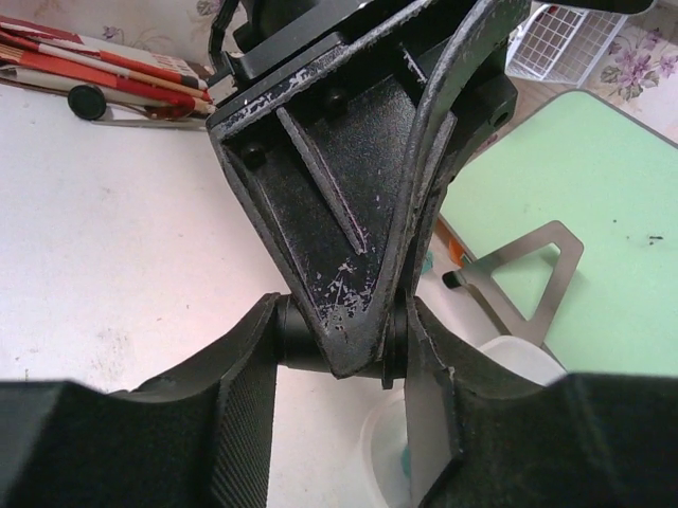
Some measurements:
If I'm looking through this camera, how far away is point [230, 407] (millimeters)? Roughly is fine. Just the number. 83
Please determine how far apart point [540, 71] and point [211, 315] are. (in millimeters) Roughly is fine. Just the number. 468
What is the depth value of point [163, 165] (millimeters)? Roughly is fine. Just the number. 455
